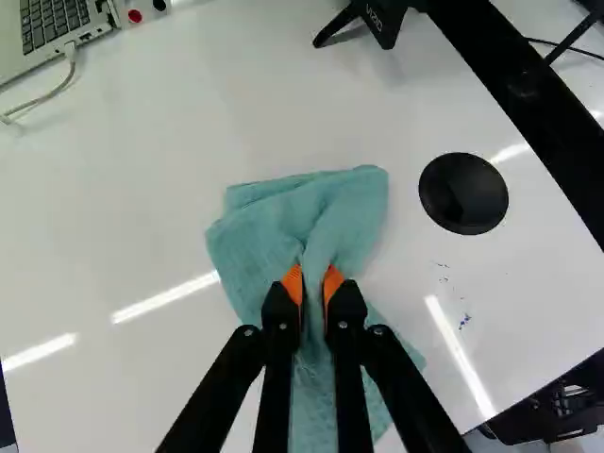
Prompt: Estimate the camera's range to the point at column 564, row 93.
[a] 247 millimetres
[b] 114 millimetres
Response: [a] 247 millimetres

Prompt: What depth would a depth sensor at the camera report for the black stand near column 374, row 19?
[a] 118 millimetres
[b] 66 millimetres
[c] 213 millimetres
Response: [c] 213 millimetres

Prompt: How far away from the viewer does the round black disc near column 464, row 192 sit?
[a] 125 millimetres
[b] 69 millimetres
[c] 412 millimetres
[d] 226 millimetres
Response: [d] 226 millimetres

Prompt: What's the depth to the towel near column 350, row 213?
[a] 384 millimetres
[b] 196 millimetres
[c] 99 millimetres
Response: [b] 196 millimetres

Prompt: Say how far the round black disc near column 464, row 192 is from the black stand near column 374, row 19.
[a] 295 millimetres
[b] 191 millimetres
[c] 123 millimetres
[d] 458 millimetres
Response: [b] 191 millimetres

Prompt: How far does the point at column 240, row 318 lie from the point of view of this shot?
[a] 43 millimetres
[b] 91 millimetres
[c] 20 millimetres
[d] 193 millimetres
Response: [d] 193 millimetres

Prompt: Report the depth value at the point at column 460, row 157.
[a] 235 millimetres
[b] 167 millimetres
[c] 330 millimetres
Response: [a] 235 millimetres

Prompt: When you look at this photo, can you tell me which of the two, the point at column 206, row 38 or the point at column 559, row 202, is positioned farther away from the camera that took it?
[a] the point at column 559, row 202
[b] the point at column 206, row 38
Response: [b] the point at column 206, row 38

